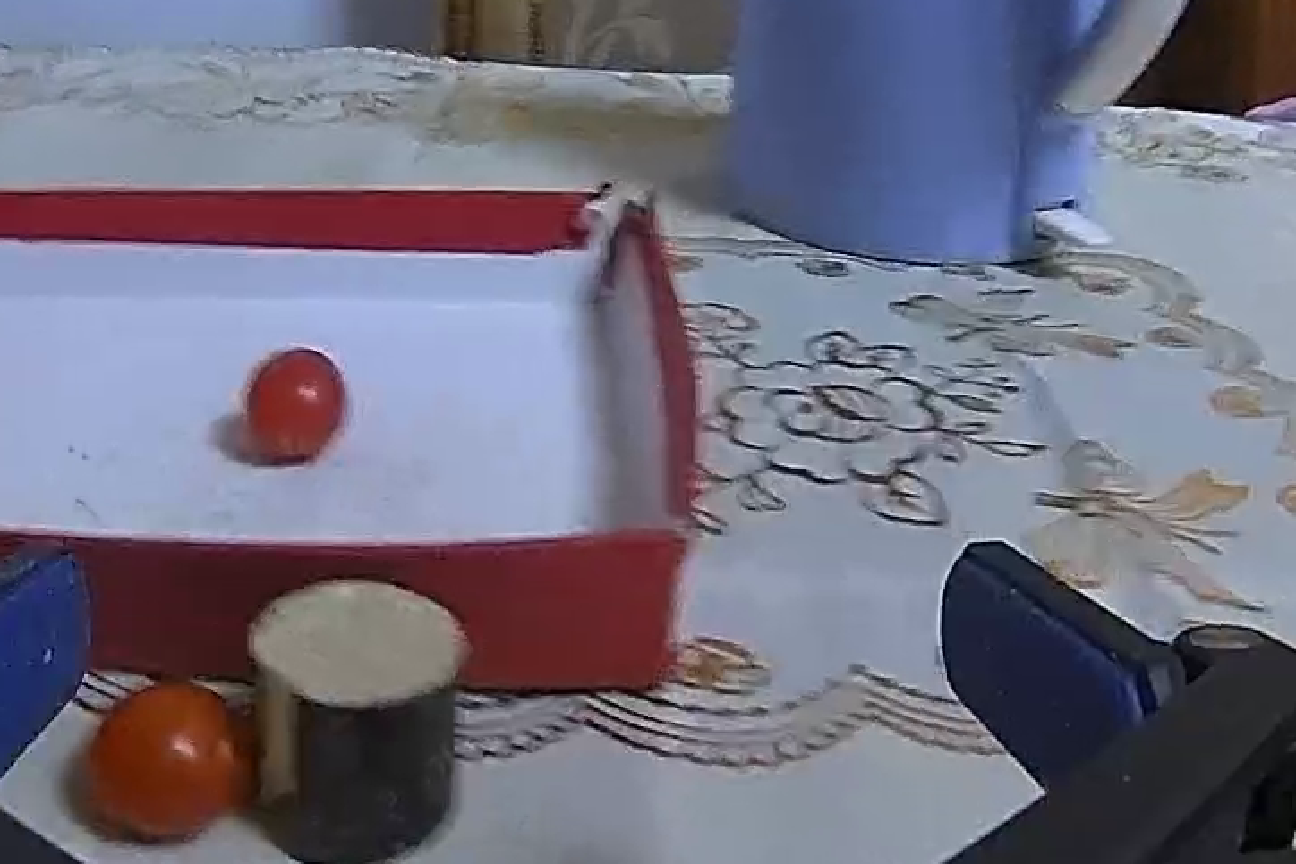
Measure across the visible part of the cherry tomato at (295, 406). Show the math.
Real span ≈ 2.8 cm
Endpoints: (295, 349), (295, 464)
Span in the image = 464 - 349 = 115 px
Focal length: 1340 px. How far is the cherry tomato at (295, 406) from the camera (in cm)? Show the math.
Distance from the camera = focal length · real span / span in the image = 1340 · 2.8 / 115 = 32.6 cm
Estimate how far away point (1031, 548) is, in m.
0.288
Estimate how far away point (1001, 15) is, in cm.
44.2
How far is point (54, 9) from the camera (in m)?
1.074
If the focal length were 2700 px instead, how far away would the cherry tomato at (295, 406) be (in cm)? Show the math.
Distance from the camera = focal length · real span / span in the image = 2700 · 2.8 / 115 = 65.7 cm
